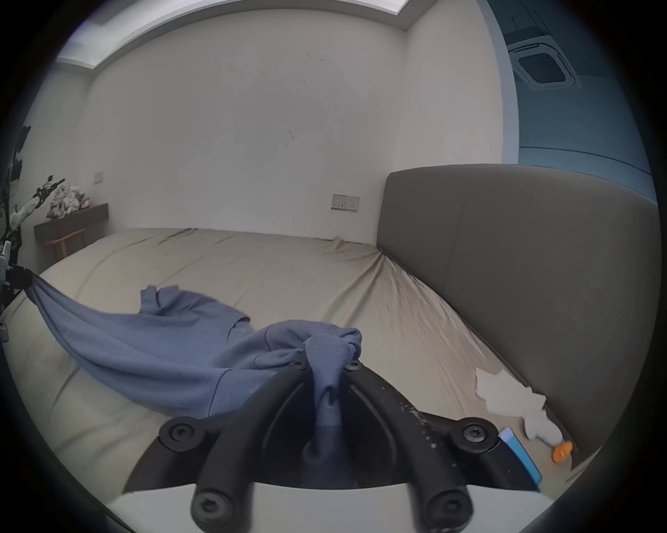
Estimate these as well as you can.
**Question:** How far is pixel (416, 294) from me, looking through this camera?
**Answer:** roughly 68.8 cm

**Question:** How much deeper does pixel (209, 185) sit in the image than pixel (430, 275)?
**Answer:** roughly 31.0 cm

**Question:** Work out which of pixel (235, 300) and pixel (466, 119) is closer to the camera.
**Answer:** pixel (235, 300)

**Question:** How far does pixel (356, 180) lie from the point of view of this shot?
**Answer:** roughly 117.5 cm

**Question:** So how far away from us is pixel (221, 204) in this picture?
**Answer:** roughly 109.1 cm

